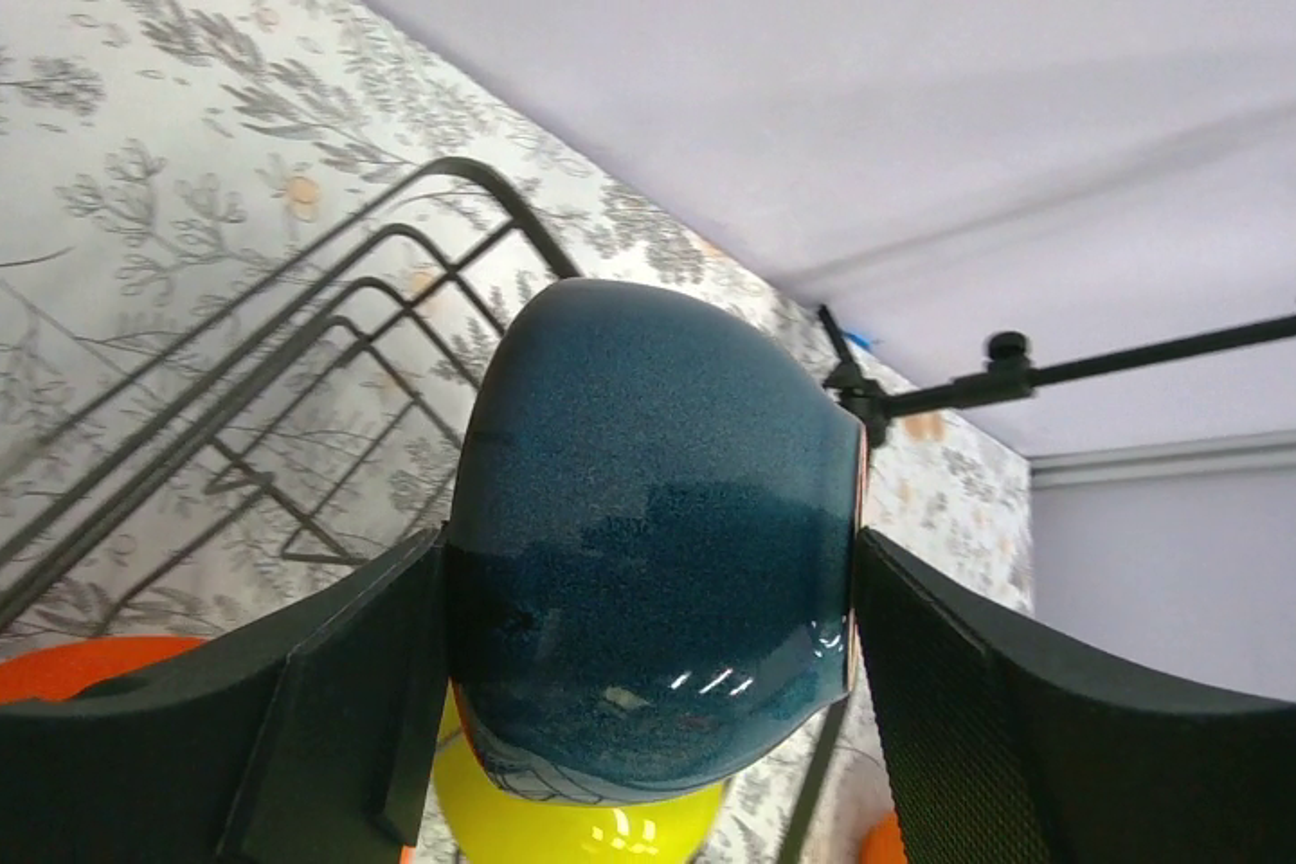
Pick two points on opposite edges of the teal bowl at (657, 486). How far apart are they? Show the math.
Physical size ≈ 9.8 cm
Opposite edges: (636, 801), (669, 293)
Size in pixels = √((669 − 636)² + (801 − 293)²) = 509 px
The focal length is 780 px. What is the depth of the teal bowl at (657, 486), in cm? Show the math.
Distance from the camera = focal length × physical size / size in pixels = 780 × 9.8 / 509 = 15.0 cm
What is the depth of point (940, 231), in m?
0.444
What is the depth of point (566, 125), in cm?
38.7
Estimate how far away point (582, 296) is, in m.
0.155
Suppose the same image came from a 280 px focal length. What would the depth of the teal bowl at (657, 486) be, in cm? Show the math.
Distance from the camera = focal length × physical size / size in pixels = 280 × 9.8 / 509 = 5.4 cm
